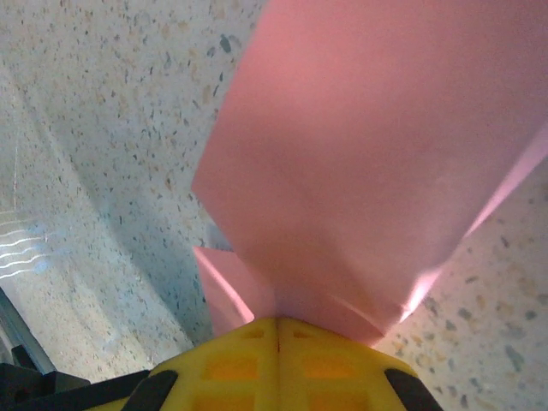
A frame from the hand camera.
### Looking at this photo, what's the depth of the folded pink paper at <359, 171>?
70 mm

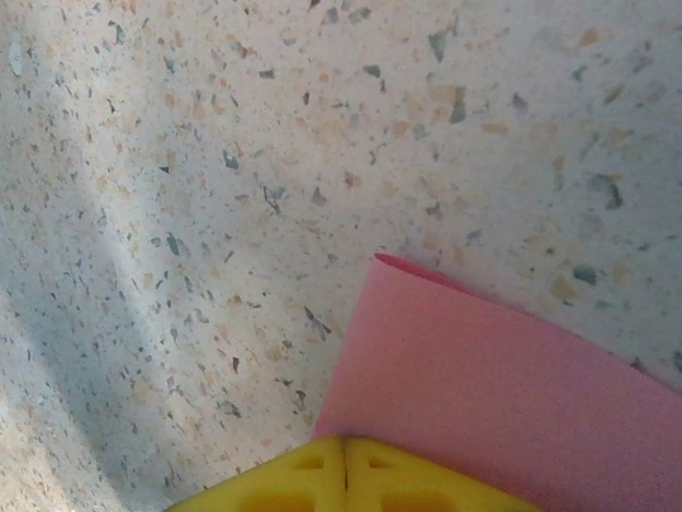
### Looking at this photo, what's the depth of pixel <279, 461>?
78 mm

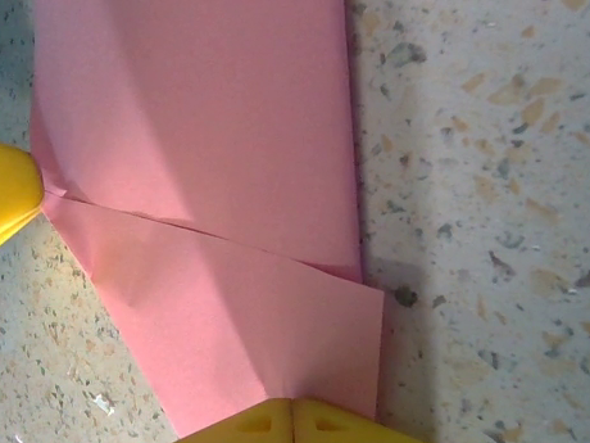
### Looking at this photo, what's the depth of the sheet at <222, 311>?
101 mm

